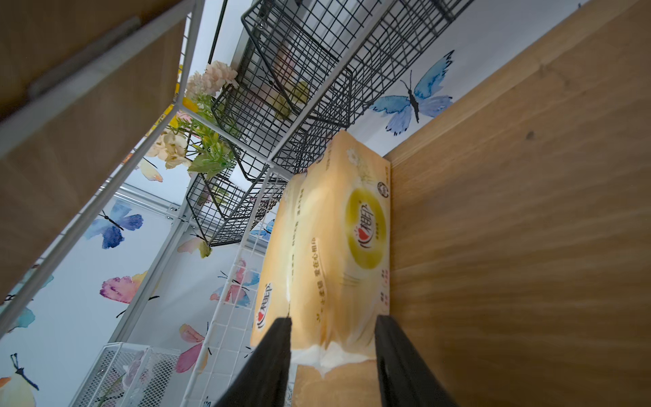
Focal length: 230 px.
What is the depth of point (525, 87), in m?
0.112
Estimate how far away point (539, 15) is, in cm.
26.9
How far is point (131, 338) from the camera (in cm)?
51.9
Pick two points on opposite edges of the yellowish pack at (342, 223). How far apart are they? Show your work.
Actual size ≈ 13.1 cm
Endpoints: (307, 364), (362, 144)
Size in pixels = √((362 − 307)² + (364 − 144)²) = 227 px
